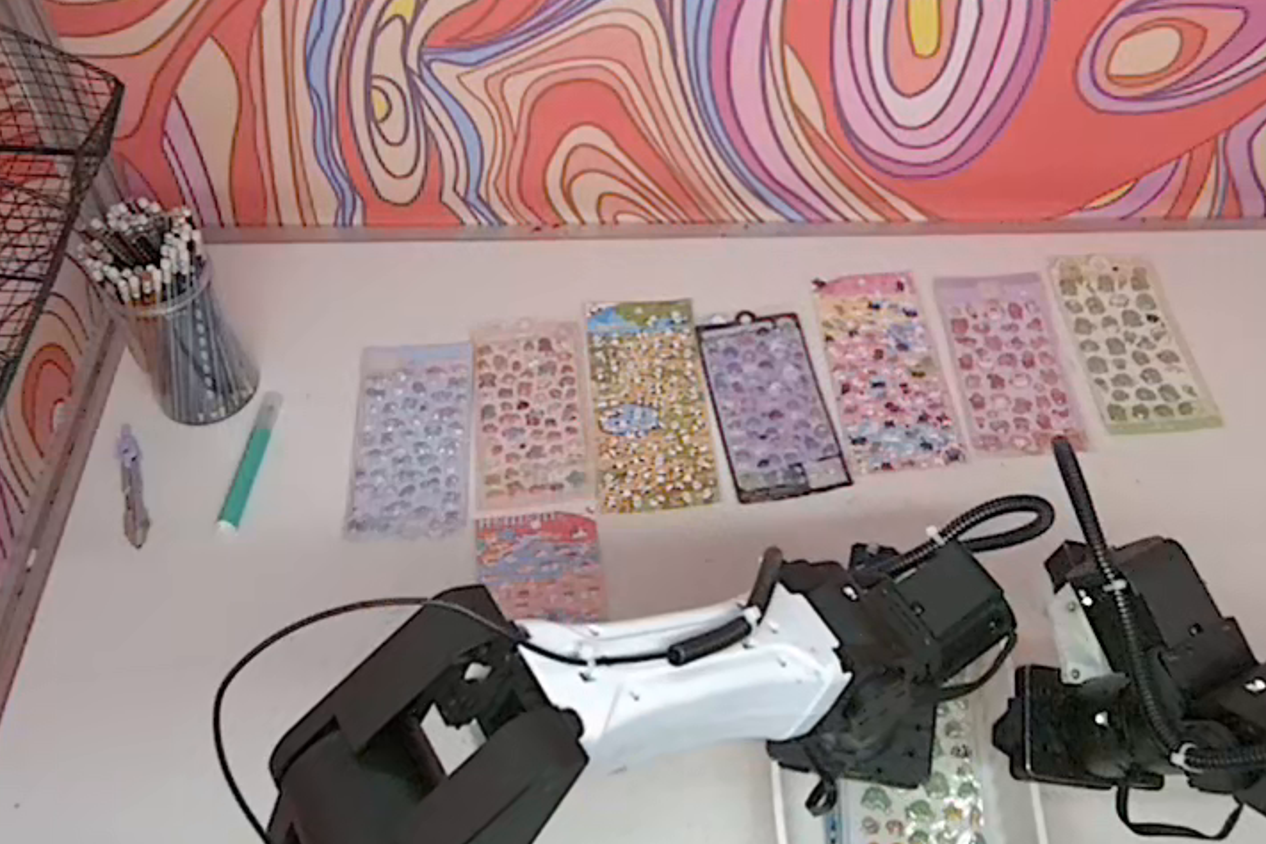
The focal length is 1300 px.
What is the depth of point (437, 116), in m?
1.172
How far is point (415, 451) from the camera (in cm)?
107.3
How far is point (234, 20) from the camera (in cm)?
108.9
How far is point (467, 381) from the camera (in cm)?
111.3
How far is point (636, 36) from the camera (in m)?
1.115
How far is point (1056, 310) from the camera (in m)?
1.169
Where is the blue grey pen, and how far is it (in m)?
(129, 453), 1.057 m
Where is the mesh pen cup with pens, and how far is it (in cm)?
(141, 257), 99.4 cm
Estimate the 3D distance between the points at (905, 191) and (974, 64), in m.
0.151
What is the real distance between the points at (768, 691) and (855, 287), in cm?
64.5
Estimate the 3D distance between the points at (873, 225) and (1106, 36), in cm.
27.6
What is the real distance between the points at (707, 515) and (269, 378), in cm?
40.2
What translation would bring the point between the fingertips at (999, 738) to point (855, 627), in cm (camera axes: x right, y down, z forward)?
-12.4, -12.0, -22.4
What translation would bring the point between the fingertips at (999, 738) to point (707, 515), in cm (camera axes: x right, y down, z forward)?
-19.4, -13.0, 16.2
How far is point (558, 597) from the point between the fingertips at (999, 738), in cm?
33.3
